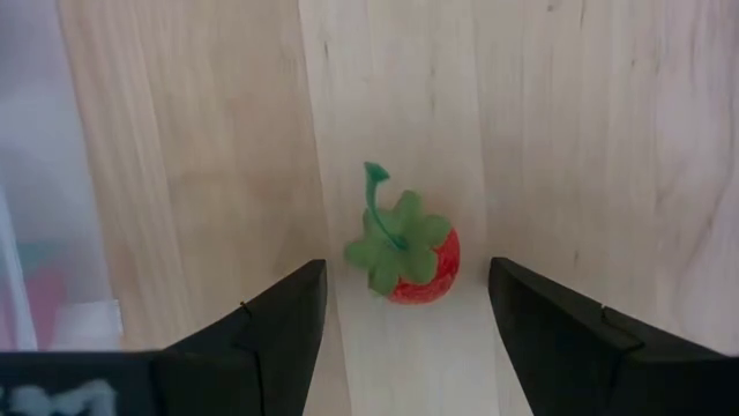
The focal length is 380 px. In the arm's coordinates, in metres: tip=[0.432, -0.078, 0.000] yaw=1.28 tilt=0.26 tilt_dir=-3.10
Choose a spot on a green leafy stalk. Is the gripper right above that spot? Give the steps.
Green leafy stalk: pixel (411, 265)
Where the gripper would land: (407, 270)
Error right in the picture ≈ 0.002 m
Error up in the picture ≈ 0.002 m
Picture right, in the arm's axes = (cos(yaw), sin(yaw)) = (cos(1.28), sin(1.28)) = (0.287, 0.958)
Picture up, in the arm's axes = (-sin(yaw), cos(yaw)) = (-0.958, 0.287)
Move = error right × picture right + error up × picture up = 0.002 × (0.287, 0.958) + 0.002 × (-0.958, 0.287) = (-0.001, 0.002) m
New position = tip + move = (0.432, -0.078) + (-0.001, 0.002) = (0.431, -0.076) m
Length of the move = √((-0.001)² + 0.002²) = 0.002 m
Lined up (within 0.02 m)? 0.002 < 0.02, so yes
